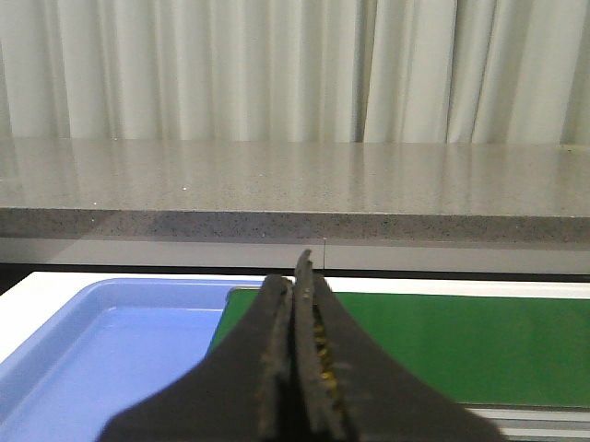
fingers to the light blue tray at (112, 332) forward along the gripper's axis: 11.9 in
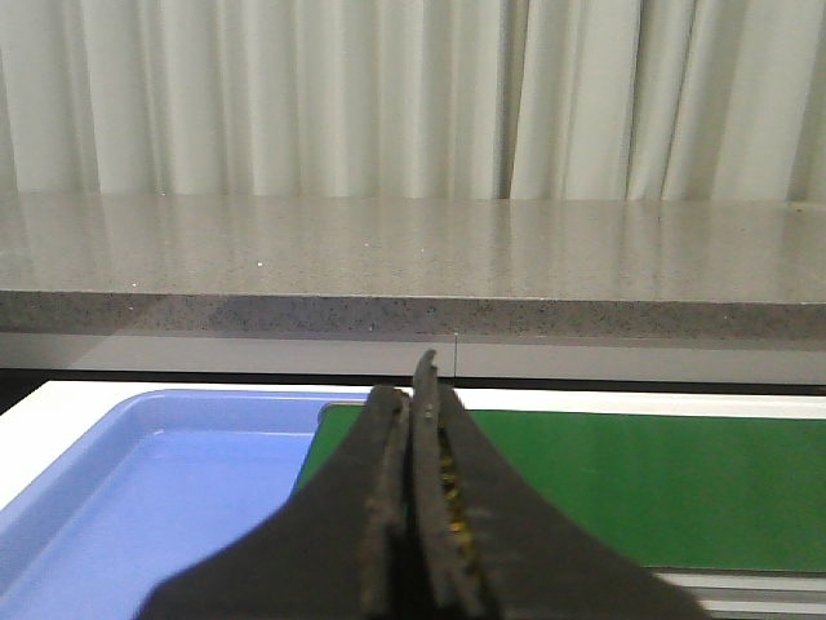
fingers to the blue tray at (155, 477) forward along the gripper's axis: 11.3 in
